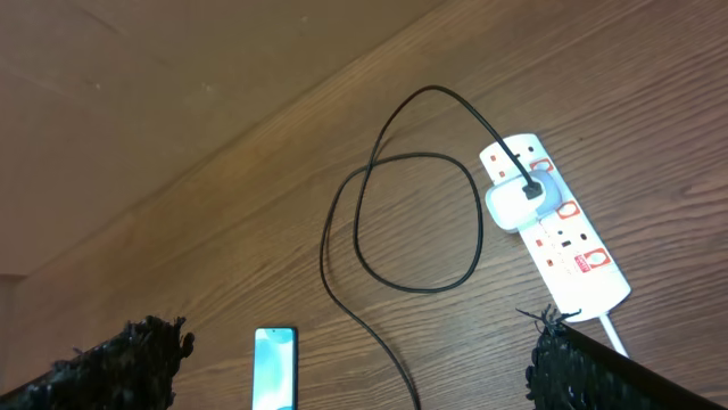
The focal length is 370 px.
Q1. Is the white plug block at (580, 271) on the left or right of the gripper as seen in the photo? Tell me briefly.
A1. Right, that's it.

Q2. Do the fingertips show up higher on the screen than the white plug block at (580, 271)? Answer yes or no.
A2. No.

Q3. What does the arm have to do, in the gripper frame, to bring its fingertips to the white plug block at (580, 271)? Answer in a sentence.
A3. Shift 21.4 centimetres right, 13.9 centimetres down and 22.9 centimetres forward.

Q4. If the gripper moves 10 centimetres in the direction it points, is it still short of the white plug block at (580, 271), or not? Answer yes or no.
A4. yes

